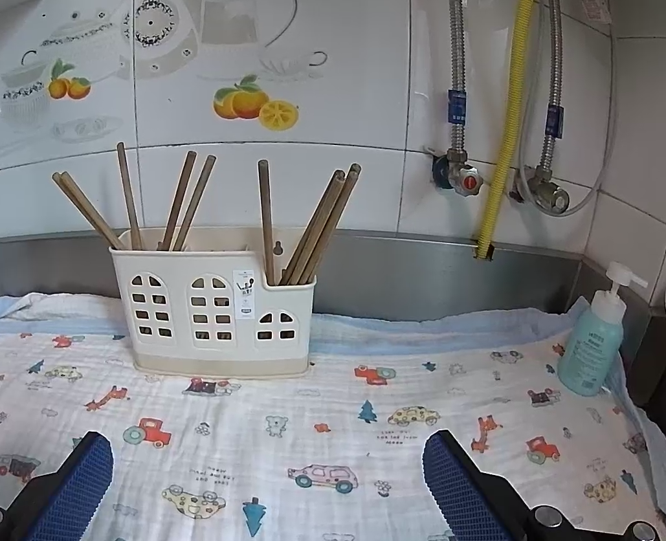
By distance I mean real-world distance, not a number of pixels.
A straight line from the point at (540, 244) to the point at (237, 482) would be 51 centimeters long.
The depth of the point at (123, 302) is 35 centimeters.
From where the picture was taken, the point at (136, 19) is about 37 centimeters away.
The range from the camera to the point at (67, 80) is 38 centimeters.
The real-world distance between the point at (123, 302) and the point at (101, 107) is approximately 26 centimeters.
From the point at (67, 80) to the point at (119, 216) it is 20 centimeters.
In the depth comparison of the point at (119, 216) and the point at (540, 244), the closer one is the point at (119, 216).
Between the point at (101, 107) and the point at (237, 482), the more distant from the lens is the point at (101, 107).
